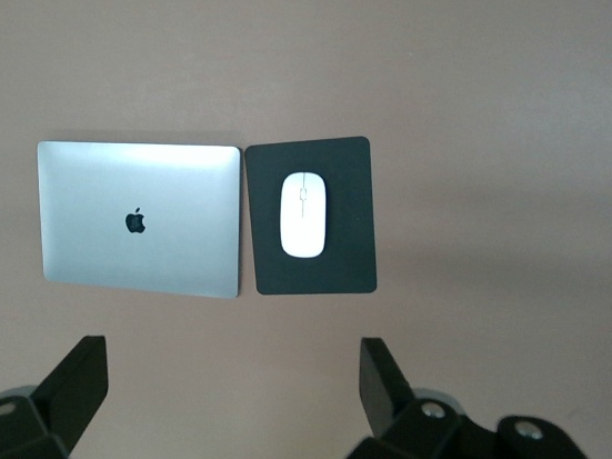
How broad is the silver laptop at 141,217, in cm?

21.0cm.

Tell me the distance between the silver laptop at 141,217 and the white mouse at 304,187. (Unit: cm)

23.6cm.

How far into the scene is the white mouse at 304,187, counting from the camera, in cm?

55.4cm.

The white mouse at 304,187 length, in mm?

111mm.

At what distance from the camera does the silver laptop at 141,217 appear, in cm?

61.1cm.

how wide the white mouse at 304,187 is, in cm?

5.7cm.

